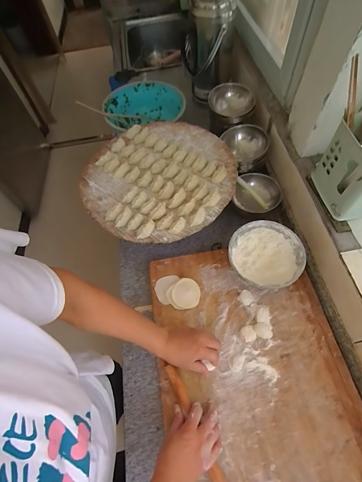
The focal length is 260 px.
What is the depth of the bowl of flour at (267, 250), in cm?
63.6
